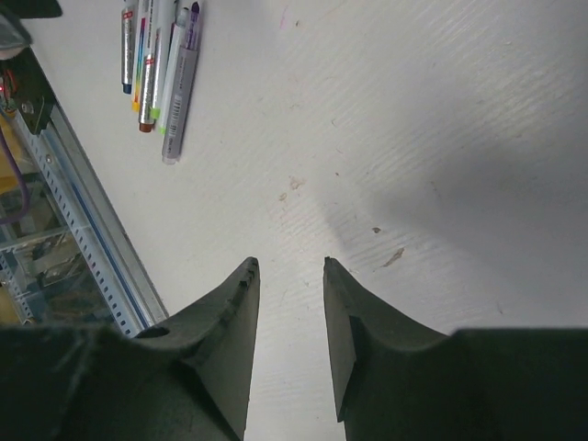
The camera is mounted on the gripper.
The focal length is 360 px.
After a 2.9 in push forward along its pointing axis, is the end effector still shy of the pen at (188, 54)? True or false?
true
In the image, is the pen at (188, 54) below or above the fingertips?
In the image, the pen at (188, 54) is above the fingertips.
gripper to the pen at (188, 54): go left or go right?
My answer: left.
